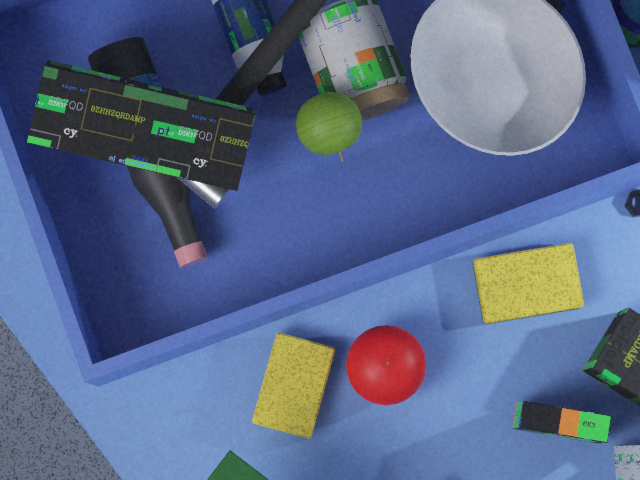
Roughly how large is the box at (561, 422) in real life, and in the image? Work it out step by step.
True size ≈ 9.4 cm
Edge pixels: (514, 414), (608, 430)
Apparent size = √((608 − 514)² + (430 − 414)²) = 95 px
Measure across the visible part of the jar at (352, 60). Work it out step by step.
True size ≈ 8.5 cm
Edge pixels: (313, 75), (393, 45)
Apparent size = √((393 − 313)² + (75 − 45)²) = 85 px
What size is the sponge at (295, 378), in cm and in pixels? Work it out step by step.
True size ≈ 9.2 cm
Edge pixels: (281, 430), (306, 340)
Apparent size = √((306 − 281)² + (430 − 340)²) = 93 px
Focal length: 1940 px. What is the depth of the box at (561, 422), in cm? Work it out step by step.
Distance = focal length × true size ÷ apparent size = 1940 × 9.4 ÷ 95 = 192.0 cm
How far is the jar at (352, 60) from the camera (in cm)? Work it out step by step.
Distance = focal length × true size ÷ apparent size = 1940 × 8.5 ÷ 85 = 194.0 cm
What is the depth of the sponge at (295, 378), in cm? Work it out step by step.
Distance = focal length × true size ÷ apparent size = 1940 × 9.2 ÷ 93 = 191.9 cm
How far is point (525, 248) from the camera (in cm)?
197.4
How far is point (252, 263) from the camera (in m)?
1.970
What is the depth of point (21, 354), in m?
2.873
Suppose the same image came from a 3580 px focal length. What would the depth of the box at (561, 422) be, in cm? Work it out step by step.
Distance = focal length × true size ÷ apparent size = 3580 × 9.4 ÷ 95 = 354.2 cm
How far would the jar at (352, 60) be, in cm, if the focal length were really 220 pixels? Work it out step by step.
Distance = focal length × true size ÷ apparent size = 220 × 8.5 ÷ 85 = 22.0 cm
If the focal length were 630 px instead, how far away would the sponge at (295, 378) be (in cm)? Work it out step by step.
Distance = focal length × true size ÷ apparent size = 630 × 9.2 ÷ 93 = 62.3 cm
